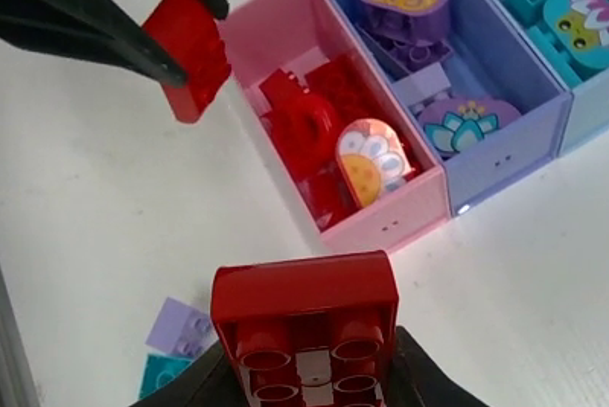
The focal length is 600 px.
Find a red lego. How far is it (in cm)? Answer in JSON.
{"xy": [180, 23], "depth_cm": 27.0}
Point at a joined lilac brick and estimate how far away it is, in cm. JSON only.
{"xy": [180, 331], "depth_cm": 36.5}
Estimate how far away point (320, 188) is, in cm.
38.9
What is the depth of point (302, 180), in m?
0.39
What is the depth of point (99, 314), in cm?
41.5
